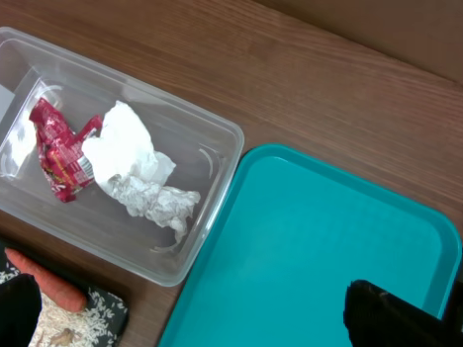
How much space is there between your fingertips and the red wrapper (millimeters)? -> 356mm.
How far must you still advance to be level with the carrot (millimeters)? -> 224mm.
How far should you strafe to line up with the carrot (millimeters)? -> 165mm left.
